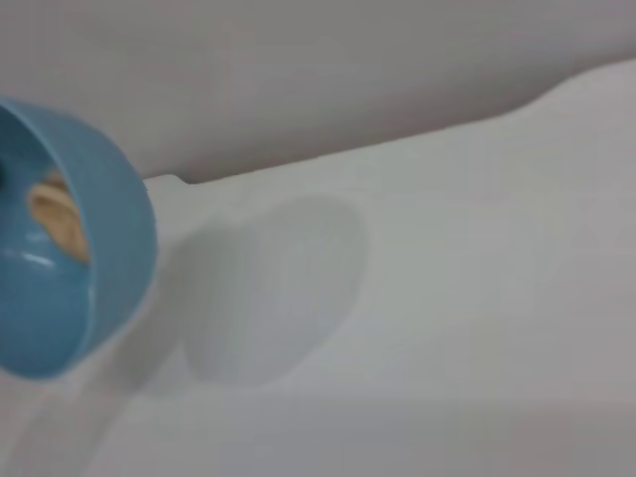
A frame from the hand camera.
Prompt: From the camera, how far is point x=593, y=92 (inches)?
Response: 15.1 inches

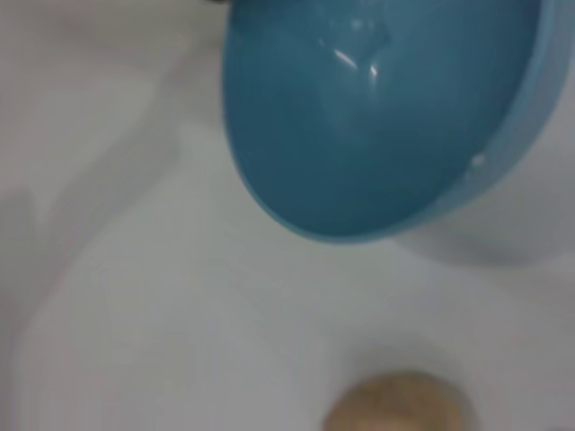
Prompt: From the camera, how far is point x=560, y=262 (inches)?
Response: 10.2 inches

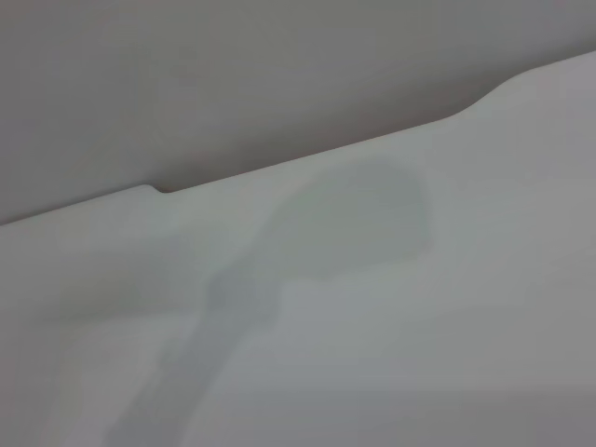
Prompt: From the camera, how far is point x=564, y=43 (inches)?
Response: 15.3 inches

